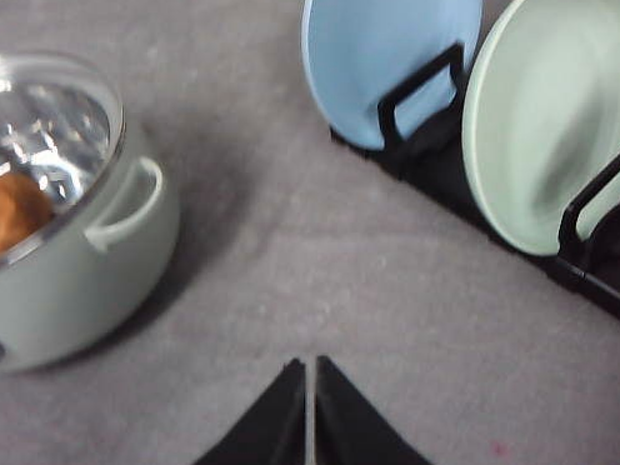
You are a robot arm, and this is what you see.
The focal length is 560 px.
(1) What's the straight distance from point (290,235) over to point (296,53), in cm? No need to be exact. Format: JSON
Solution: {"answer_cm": 27}
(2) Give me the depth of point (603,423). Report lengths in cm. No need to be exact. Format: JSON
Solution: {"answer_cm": 37}
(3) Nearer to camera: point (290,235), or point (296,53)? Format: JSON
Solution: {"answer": "point (290,235)"}
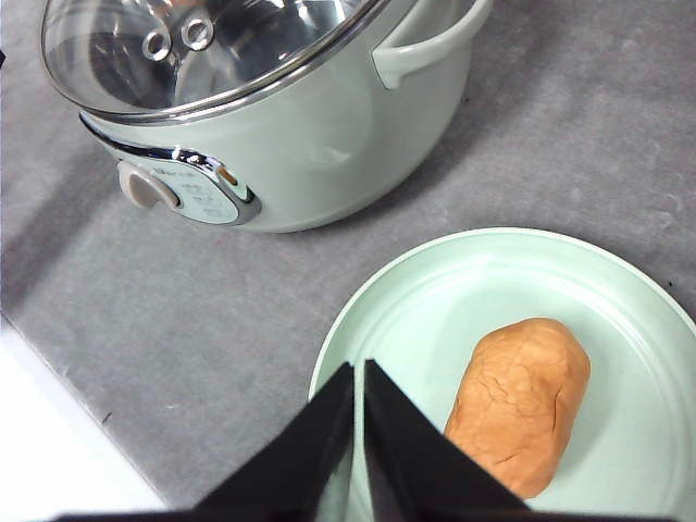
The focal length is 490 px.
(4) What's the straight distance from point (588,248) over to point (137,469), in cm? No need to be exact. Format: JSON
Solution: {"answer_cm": 30}
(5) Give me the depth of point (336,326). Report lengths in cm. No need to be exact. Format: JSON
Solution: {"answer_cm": 28}
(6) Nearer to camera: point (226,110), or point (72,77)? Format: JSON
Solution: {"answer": "point (226,110)"}
